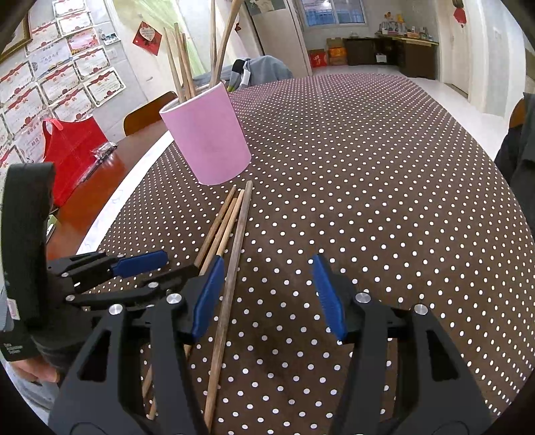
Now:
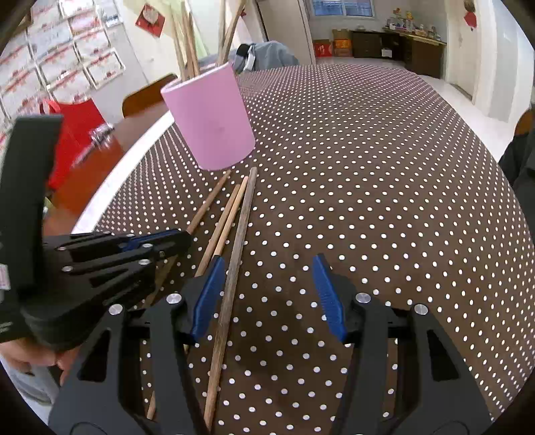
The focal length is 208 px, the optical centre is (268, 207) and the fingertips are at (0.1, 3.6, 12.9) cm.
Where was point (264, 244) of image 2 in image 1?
[259, 251]
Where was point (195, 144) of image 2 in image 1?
[194, 161]
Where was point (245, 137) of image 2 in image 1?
[241, 152]
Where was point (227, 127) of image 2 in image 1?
[223, 144]
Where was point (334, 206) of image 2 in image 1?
[325, 213]
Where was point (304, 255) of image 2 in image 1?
[296, 260]
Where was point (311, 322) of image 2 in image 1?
[304, 322]
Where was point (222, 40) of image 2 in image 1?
[214, 61]
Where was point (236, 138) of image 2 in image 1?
[232, 154]
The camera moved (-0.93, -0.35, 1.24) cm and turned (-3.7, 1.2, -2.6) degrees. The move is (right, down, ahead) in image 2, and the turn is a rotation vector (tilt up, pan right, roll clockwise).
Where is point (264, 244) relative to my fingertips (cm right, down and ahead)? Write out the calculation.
In image 1: (259, 251)
Lens distortion: small
Without the rotation = (259, 251) rotated by (3.7, -1.2, 2.6) degrees = (253, 237)
Disparity in x = 253 - 264 = -11 px
Pixels from centre = 253 - 268 = -15 px
Depth = (focal length * move right - pixels from centre * move ahead) / disparity = (208 * (-0.93) - (-15) * 1.24) / (-11) = (-193.44 - (-18.6)) / (-11) = -174.84 / (-11) = 15.9 cm
Right of the camera = (x - centre x) * depth / focal length = (264 - 268) * 15.9 / 208 = -0.3 cm
Down from the camera = (y - centre y) * depth / focal length = (244 - 207) * 15.9 / 208 = 2.8 cm
Offset = (right, down, depth) - fingertips = (-0.3, 2.8, 15.9) - (0.1, 3.6, 12.9) = (-0.4, -0.8, 3.0) cm
Would the fingertips close on that exact spot? no
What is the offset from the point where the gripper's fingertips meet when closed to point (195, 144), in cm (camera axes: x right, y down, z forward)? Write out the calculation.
In image 1: (194, 161)
Lens distortion: small
Without the rotation = (194, 161) rotated by (3.7, -1.2, 2.6) degrees = (190, 143)
Disparity in x = 190 - 195 = -5 px, too small to triangulate
Depth: about 21.8 cm
Right of the camera: about -8.3 cm
Down from the camera: about -7.2 cm
Offset = (right, down, depth) - fingertips = (-8.3, -7.2, 21.8) - (0.1, 3.6, 12.9) = (-8.4, -10.8, 8.9) cm
Would the fingertips close on that exact spot? no
